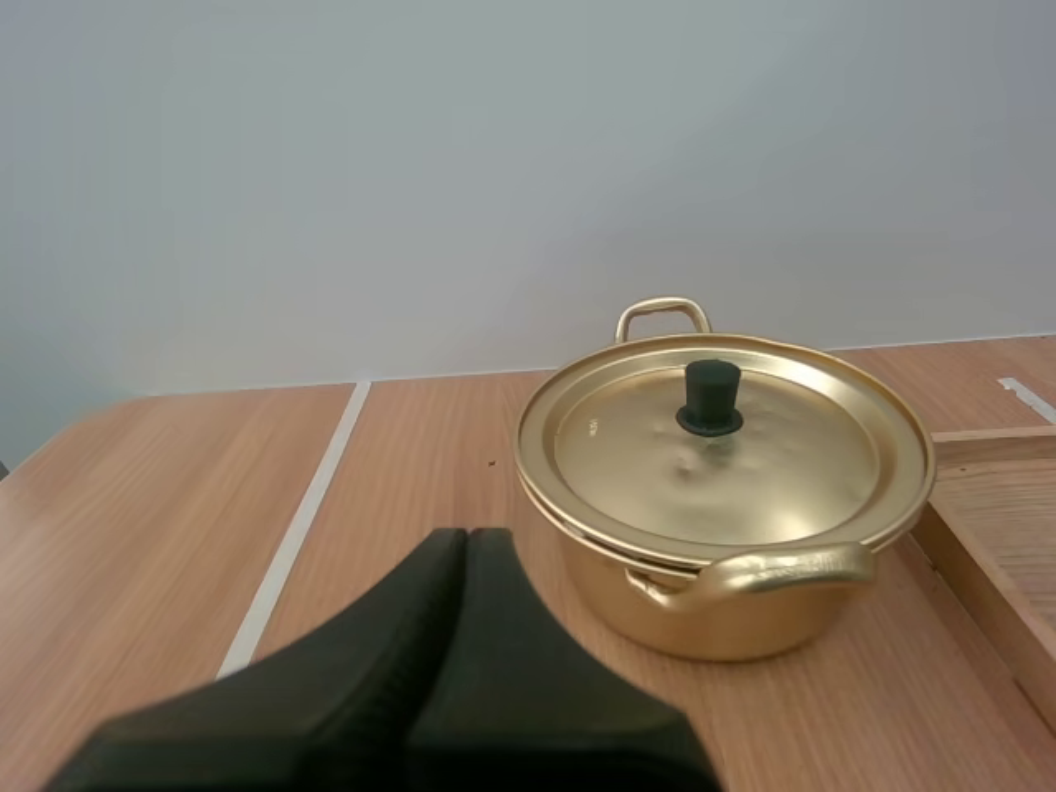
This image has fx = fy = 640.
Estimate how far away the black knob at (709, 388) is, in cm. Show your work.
Real span ≈ 3.1 cm
Endpoints: (709, 360), (709, 436)
Span in pixels = 436 - 360 = 76 px
Depth = focal length × real span / span in pixels = 640 × 3.1 / 76 = 26.1 cm
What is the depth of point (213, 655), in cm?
27.2
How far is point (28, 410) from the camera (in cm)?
49.6
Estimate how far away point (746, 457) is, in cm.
24.7
